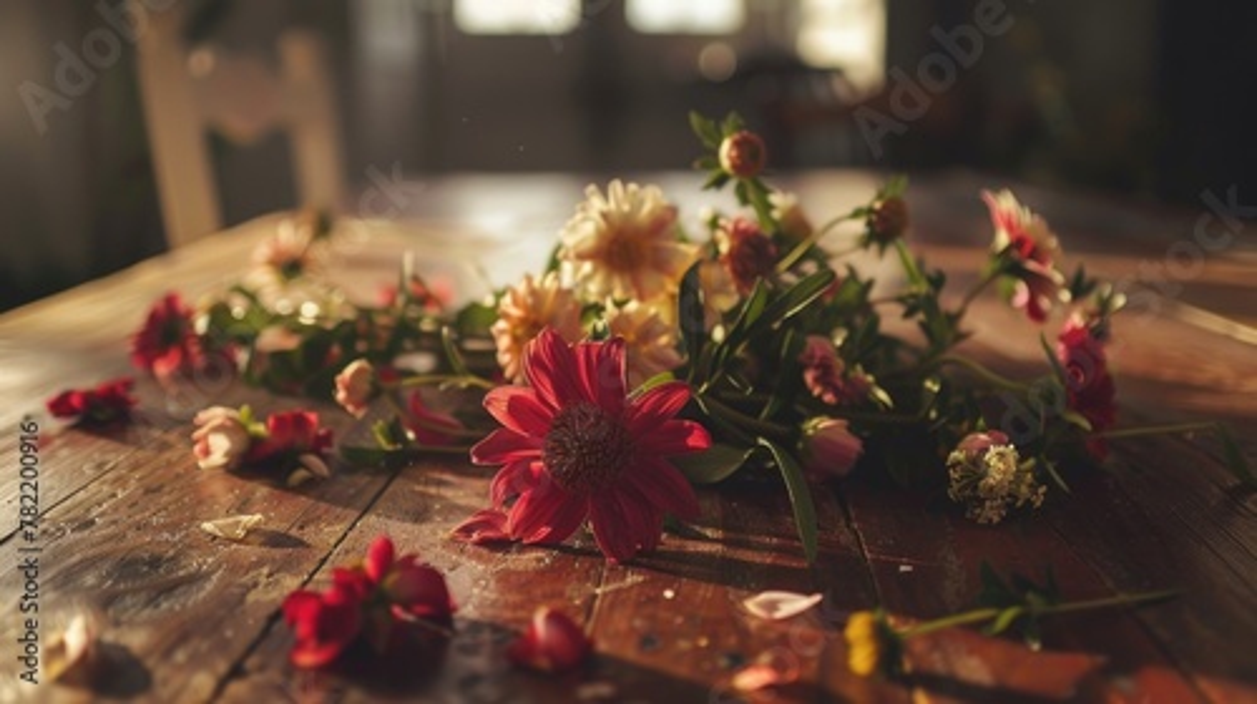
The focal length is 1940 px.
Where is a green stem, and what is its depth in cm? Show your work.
Location: (1157, 431)
Endpoints: (1094, 433), (1215, 426)
Apparent span = √((1215 - 1094)² + (433 - 426)²) = 121 px
True span ≈ 5.1 cm
Distance = focal length × true span / apparent span = 1940 × 5.1 / 121 = 81.8 cm
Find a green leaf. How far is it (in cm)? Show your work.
Location: (798, 496)
Endpoints: (765, 438), (815, 559)
Apparent span = √((815 - 765)² + (559 - 438)²) = 131 px
True span ≈ 4.7 cm
Distance = focal length × true span / apparent span = 1940 × 4.7 / 131 = 69.6 cm
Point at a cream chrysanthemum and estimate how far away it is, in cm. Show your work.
Location: (624, 245)
Endpoints: (569, 222), (685, 267)
Apparent span = √((685 - 569)² + (267 - 222)²) = 124 px
True span ≈ 5.2 cm
Distance = focal length × true span / apparent span = 1940 × 5.2 / 124 = 81.4 cm
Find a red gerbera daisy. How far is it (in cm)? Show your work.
Location: (589, 448)
Endpoints: (496, 388), (692, 516)
Apparent span = √((692 - 496)² + (516 - 388)²) = 234 px
True span ≈ 8.6 cm
Distance = focal length × true span / apparent span = 1940 × 8.6 / 234 = 71.3 cm
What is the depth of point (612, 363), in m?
0.707
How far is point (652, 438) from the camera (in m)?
0.714
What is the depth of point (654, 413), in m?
0.714
